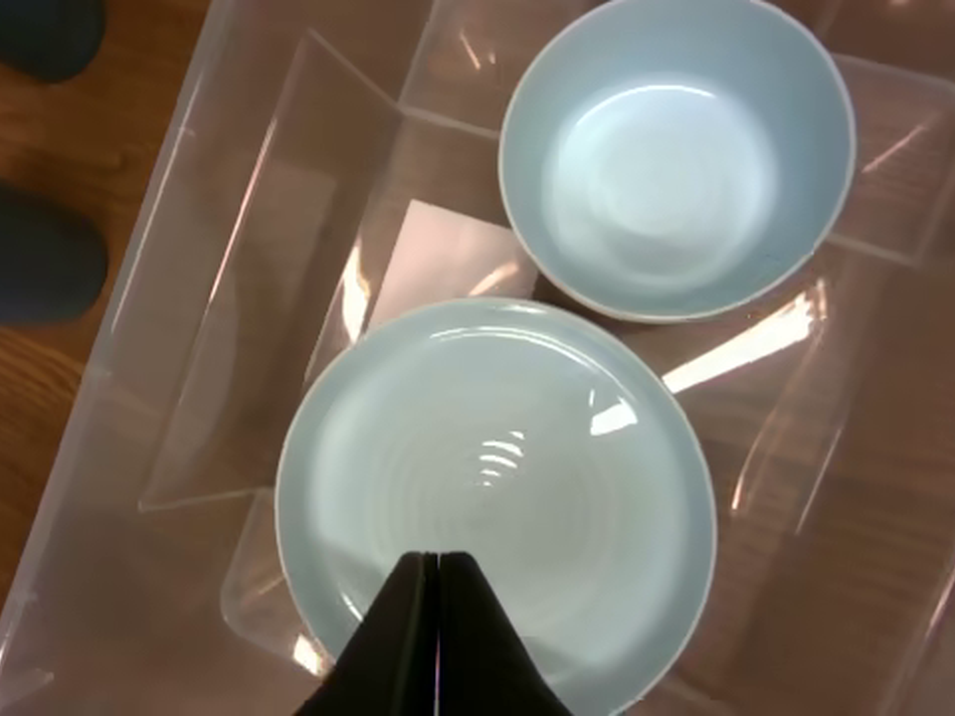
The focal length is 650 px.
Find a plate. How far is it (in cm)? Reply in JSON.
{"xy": [490, 478], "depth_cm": 28.9}
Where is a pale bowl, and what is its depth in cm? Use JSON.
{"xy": [677, 148], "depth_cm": 25.8}
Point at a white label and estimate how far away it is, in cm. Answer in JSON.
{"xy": [442, 251], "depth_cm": 31.6}
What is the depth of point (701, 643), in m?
0.285
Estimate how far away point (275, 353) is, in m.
0.340
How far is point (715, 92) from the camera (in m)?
0.244
